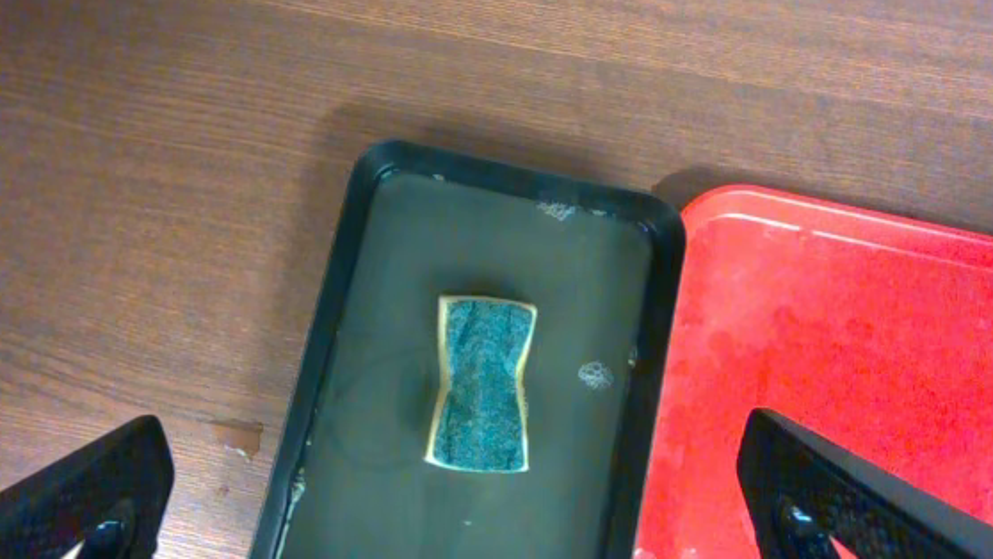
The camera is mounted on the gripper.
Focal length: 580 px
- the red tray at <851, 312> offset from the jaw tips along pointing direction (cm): 22.1
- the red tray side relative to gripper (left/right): right
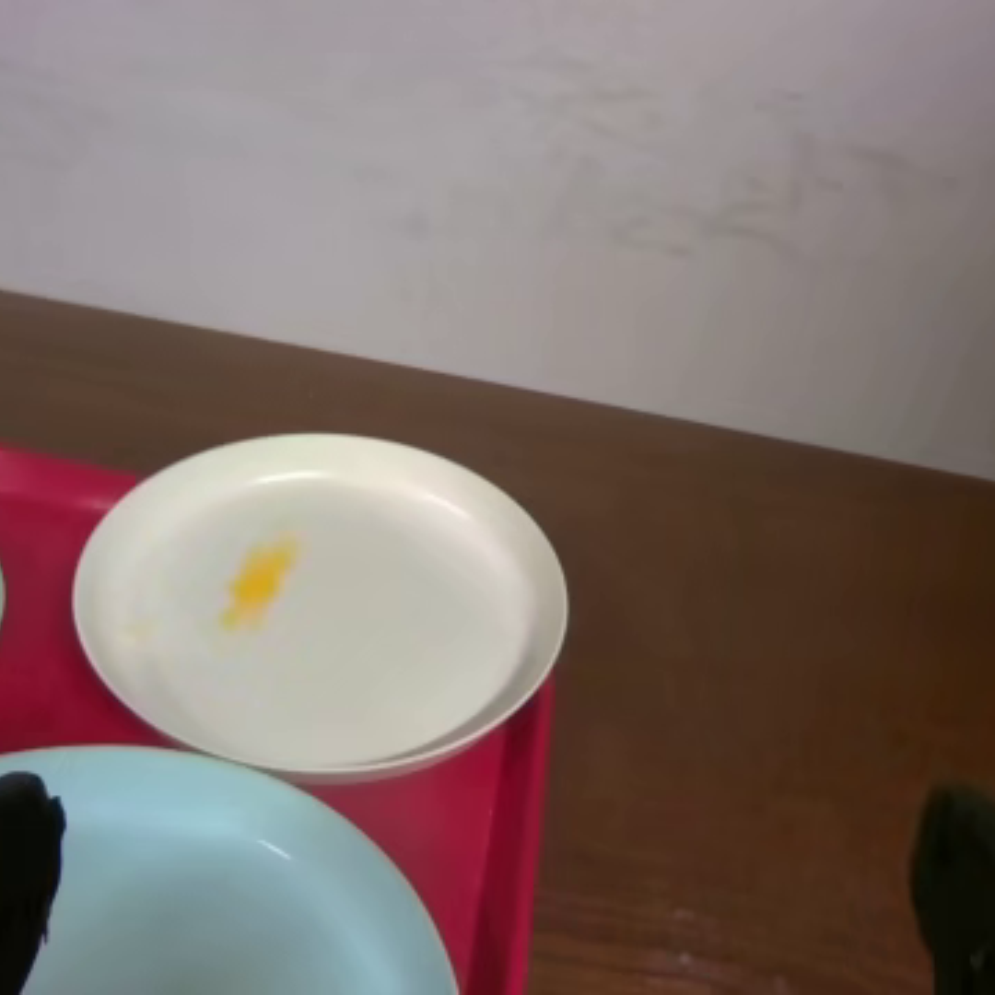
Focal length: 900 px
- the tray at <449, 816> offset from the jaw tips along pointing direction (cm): 15.2
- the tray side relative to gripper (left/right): left
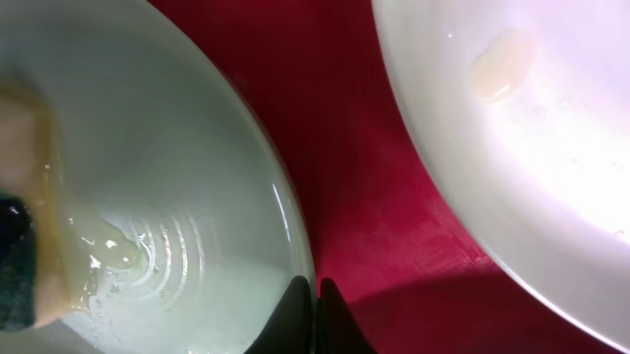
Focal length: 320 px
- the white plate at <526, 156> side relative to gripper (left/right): right
